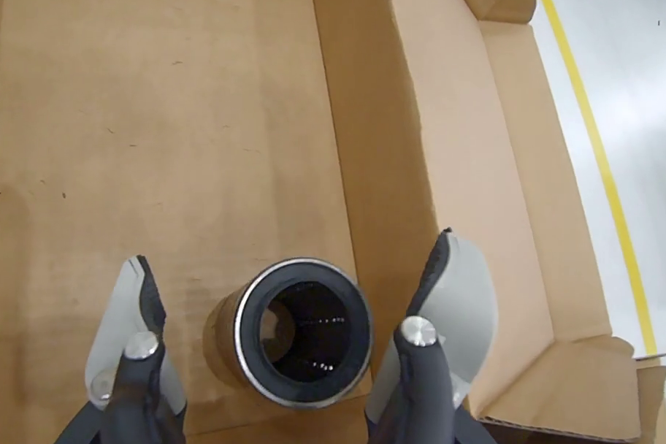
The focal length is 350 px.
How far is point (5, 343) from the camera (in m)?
0.151
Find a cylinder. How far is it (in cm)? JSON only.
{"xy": [295, 331], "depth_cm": 18.8}
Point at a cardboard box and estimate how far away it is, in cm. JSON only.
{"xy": [259, 71], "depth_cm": 21.3}
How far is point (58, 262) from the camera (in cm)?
16.4
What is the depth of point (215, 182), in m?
0.193
